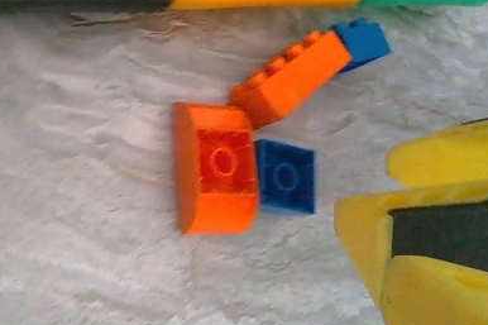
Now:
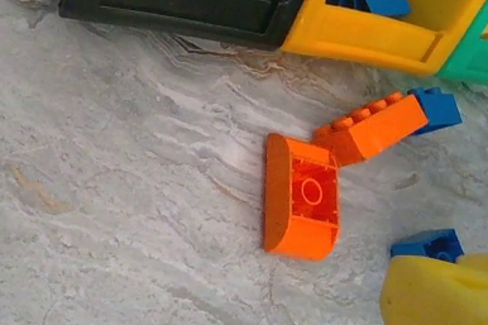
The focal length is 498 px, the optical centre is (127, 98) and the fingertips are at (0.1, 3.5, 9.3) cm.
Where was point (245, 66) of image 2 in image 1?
[143, 30]
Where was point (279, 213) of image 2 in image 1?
[188, 192]
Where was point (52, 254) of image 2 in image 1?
out of view
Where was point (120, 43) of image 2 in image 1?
out of view
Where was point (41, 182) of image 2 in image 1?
out of view
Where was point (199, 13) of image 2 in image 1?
out of view
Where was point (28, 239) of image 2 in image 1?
out of view
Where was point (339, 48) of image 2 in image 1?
out of view
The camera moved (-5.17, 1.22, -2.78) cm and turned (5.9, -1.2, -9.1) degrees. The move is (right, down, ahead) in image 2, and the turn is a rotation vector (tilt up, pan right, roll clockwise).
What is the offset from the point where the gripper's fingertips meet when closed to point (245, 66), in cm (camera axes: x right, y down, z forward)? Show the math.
Match in image 1: (143, 30)
Lens distortion: small
Corrected for the turn = (143, 30) rotated by (-5.9, 1.2, 9.1) degrees = (160, 86)
Disparity in x = 160 − 245 = -85 px
Pixels from centre = 160 − 127 = 33 px
Depth = (focal length × move right − pixels from centre × move ahead) ÷ disparity = (498 × (-5.17) − 33 × (-2.78)) ÷ (-85) = (-2574.66 − (-91.74)) ÷ (-85) = -2482.92 ÷ (-85) = 29.2 cm
Right of the camera = (x − centre x) × depth ÷ focal length = (245 − 127) × 29.2 ÷ 498 = 6.9 cm
Down from the camera = (y − centre y) × depth ÷ focal length = (66 − 98) × 29.2 ÷ 498 = -1.9 cm
Offset = (right, down, depth) − fingertips = (6.9, -1.9, 29.2) − (0.1, 3.5, 9.3) = (6.8, -5.4, 19.9) cm
Between the fingers? no
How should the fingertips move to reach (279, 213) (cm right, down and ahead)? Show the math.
Match in image 1: (188, 192)
Lens distortion: small
Corrected for the turn = (188, 192) rotated by (-5.9, 1.2, 9.1) degrees = (180, 256)
Disparity in x = 180 − 279 = -99 px
Pixels from centre = 180 − 127 = 53 px
Depth = (focal length × move right − pixels from centre × move ahead) ÷ disparity = (498 × (-5.17) − 53 × (-2.78)) ÷ (-99) = (-2574.66 − (-147.34)) ÷ (-99) = -2427.32 ÷ (-99) = 24.5 cm
Right of the camera = (x − centre x) × depth ÷ focal length = (279 − 127) × 24.5 ÷ 498 = 7.5 cm
Down from the camera = (y − centre y) × depth ÷ focal length = (213 − 98) × 24.5 ÷ 498 = 5.7 cm
Offset = (right, down, depth) − fingertips = (7.5, 5.7, 24.5) − (0.1, 3.5, 9.3) = (7.4, 2.2, 15.2) cm
Between the fingers? no
